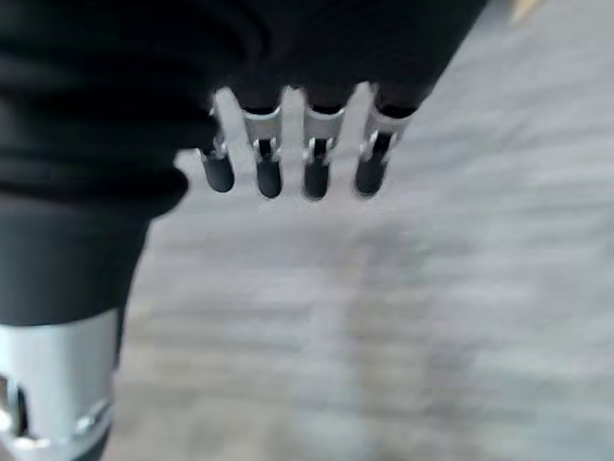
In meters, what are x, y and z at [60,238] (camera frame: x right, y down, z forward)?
(-0.044, 0.001, 0.058)

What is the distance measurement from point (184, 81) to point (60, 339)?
0.06 metres

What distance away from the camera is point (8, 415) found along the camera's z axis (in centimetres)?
6.8

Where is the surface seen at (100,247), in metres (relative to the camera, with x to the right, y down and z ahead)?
(-0.040, 0.003, 0.063)

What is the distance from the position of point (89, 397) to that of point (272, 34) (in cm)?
8.9

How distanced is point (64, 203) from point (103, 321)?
3.1cm

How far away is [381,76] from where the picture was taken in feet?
0.29

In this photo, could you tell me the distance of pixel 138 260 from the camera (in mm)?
76

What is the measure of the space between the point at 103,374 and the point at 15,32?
71mm

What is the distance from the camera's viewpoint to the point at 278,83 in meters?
0.09

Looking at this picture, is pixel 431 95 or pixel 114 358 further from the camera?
pixel 431 95

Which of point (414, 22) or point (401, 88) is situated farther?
point (401, 88)

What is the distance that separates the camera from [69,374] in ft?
0.23

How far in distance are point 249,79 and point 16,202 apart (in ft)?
0.18

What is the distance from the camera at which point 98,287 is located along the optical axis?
0.07 metres

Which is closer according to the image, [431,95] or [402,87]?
[402,87]

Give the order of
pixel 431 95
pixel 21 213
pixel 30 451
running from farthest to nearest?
pixel 431 95, pixel 30 451, pixel 21 213

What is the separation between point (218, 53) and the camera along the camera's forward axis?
6.1cm

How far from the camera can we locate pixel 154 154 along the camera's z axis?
63 mm

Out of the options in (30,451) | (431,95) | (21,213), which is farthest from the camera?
(431,95)

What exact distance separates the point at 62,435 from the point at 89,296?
0.04 metres

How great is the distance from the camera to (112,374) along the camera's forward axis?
0.08 meters

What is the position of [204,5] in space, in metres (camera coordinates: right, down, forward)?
(-0.016, -0.035, 0.054)
